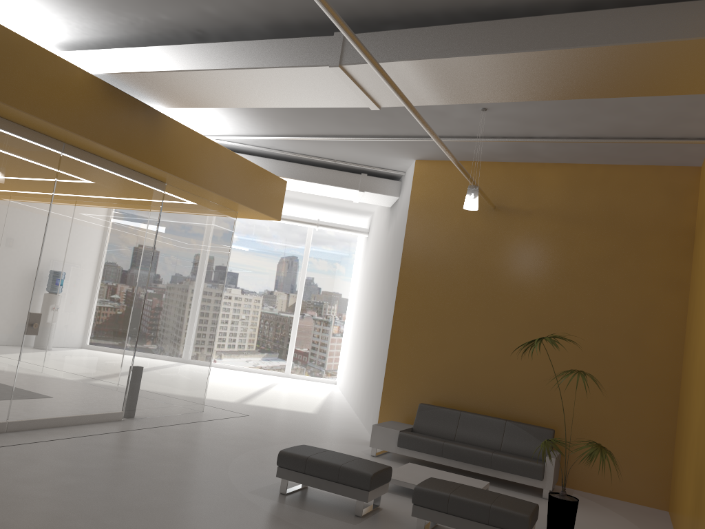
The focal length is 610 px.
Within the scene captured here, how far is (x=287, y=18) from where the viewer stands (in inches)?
229

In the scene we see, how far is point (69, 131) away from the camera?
6.47 metres

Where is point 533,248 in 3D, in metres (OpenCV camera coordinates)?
(2.64, -0.24, 8.88)

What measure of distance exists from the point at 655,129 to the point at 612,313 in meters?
2.53

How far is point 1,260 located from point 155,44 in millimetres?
2888

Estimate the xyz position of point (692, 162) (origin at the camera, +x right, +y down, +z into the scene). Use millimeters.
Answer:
(4496, -1341, 8062)

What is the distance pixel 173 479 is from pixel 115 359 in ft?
8.74

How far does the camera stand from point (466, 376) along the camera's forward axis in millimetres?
8994

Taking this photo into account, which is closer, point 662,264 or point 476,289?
point 662,264

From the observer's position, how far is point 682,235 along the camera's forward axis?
8116 millimetres

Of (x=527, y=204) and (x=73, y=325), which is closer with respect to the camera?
(x=73, y=325)

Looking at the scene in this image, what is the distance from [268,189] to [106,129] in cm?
339

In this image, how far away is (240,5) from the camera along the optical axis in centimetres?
570

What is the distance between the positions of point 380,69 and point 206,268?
5.48 metres

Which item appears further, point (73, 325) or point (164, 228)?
point (164, 228)

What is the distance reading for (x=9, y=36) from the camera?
5775 millimetres

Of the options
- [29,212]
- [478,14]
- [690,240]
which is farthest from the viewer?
[690,240]

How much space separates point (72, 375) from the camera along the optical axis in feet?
24.3

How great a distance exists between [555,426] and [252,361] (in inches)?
412

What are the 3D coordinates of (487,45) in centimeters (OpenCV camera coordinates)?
(110, -178, 497)

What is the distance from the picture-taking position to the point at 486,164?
9.36 meters

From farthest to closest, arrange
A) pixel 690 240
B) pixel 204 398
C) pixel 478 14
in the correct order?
1. pixel 204 398
2. pixel 690 240
3. pixel 478 14

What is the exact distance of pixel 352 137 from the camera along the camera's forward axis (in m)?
9.11
